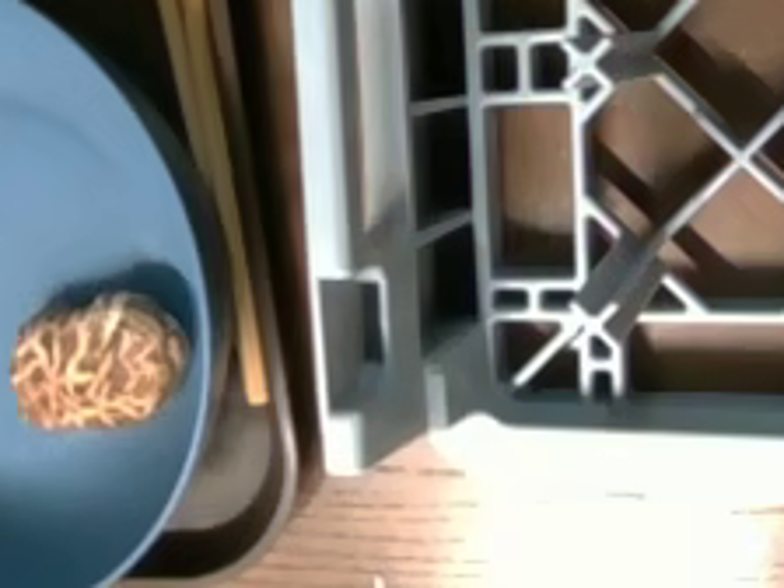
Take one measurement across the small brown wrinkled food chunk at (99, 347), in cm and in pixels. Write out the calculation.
Actual span ≈ 4.1 cm
Opposite edges: (99, 299), (99, 428)
Apparent span = 428 - 299 = 129 px
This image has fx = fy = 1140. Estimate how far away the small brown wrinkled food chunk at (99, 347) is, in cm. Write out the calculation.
Distance from the camera = focal length · actual span / apparent span = 1140 · 4.1 / 129 = 36.2 cm
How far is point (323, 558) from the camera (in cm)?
36.8
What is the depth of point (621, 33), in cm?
29.6
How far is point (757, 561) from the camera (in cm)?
32.8
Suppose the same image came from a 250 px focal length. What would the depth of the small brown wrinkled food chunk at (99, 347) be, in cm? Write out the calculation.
Distance from the camera = focal length · actual span / apparent span = 250 · 4.1 / 129 = 7.9 cm
